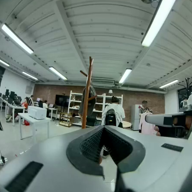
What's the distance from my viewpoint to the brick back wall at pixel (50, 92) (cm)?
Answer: 438.3
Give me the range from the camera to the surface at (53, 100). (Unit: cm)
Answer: 425.2
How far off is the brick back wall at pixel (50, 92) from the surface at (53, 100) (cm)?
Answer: 68.1
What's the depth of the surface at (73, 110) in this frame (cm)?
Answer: 390.0
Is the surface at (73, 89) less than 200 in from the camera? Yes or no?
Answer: Yes
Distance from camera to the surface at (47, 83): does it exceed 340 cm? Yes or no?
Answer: Yes
